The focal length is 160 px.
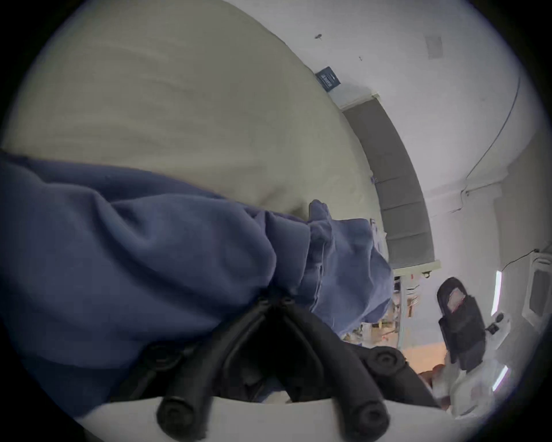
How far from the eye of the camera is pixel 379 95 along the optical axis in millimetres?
837

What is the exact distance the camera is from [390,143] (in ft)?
2.468

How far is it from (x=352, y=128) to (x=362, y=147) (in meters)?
0.168

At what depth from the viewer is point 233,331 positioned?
0.212 feet

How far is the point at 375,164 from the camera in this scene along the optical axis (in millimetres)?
808

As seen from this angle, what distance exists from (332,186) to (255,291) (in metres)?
0.231

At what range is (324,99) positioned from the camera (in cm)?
51.3

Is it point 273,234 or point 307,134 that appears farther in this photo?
point 307,134

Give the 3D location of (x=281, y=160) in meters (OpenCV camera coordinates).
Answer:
(0.005, -0.067, 0.168)

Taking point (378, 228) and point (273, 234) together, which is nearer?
point (273, 234)

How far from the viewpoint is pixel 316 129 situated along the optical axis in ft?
0.947

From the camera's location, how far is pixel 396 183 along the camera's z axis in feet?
2.394

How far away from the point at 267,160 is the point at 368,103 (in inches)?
48.55

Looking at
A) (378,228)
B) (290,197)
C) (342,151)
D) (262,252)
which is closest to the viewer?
(262,252)

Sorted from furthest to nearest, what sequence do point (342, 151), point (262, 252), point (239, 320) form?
1. point (342, 151)
2. point (262, 252)
3. point (239, 320)

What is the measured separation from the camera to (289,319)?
75 mm

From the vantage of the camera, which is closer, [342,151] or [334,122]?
[342,151]

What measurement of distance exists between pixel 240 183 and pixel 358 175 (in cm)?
52.9

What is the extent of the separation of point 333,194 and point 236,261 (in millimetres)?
223

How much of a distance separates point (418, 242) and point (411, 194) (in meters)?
0.262

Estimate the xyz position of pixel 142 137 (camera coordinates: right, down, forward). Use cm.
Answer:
(-7.7, -4.8, 6.4)

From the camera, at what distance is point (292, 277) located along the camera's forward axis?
4.23 inches

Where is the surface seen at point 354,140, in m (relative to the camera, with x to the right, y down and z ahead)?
(0.405, -0.424, 0.724)
